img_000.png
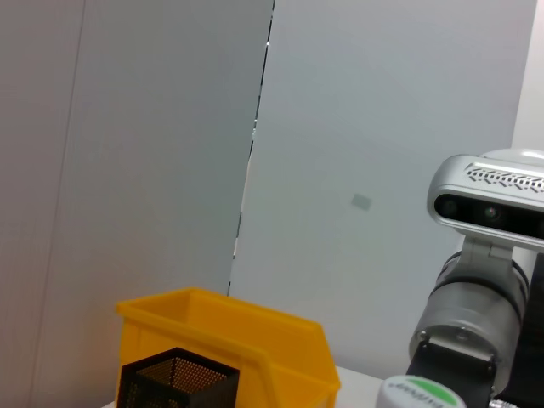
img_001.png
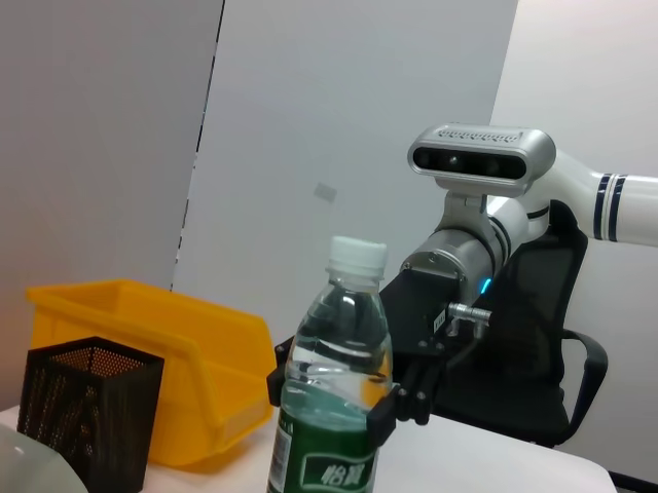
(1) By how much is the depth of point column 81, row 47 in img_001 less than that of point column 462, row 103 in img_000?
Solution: 14.2 centimetres
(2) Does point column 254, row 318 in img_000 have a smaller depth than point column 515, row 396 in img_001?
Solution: Yes
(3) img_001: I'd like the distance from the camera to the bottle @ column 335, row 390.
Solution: Approximately 31.5 centimetres
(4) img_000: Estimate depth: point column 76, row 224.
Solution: Approximately 53.7 centimetres
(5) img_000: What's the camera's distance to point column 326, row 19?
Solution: Approximately 81.7 centimetres
